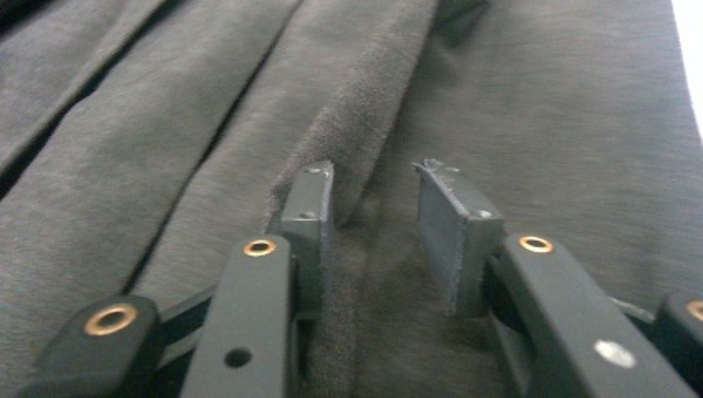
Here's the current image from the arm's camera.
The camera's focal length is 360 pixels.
spatial distance the point at (266, 24) to the point at (121, 349) (centimetres): 14.0
the point at (266, 24) camera distance (centimetres): 15.3
depth to the point at (634, 95) (centimetres): 13.0
the point at (451, 65) distance from viewpoint (centimetres): 15.5
viewer distance to the point at (216, 244) (centimetres): 10.0
range the point at (451, 65) to the point at (216, 244) (centimetres): 12.0
depth difference (the point at (123, 161) farther than the point at (121, 349)) (centimetres): 6.5
depth of the point at (524, 271) (centimetres): 6.5
